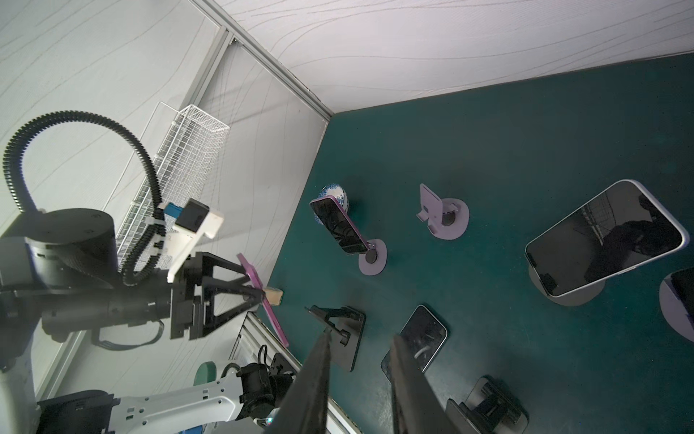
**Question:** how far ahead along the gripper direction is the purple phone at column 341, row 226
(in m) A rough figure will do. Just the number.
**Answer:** 0.38

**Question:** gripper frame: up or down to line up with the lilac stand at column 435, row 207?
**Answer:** down

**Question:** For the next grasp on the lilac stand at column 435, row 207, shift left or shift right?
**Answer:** right

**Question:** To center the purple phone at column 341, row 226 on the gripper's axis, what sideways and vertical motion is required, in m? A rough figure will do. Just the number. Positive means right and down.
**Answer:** (-0.03, 0.16)

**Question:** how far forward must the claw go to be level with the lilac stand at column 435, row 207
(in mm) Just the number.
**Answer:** 341

